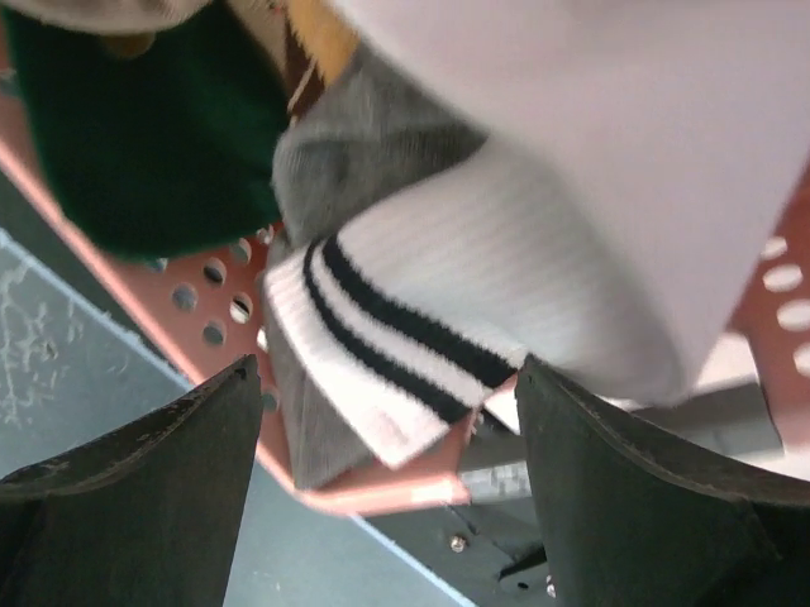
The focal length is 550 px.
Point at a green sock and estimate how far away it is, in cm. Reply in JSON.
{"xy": [157, 125], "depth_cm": 16.1}
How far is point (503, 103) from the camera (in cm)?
8.5
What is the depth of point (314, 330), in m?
0.154
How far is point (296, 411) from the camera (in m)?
0.178
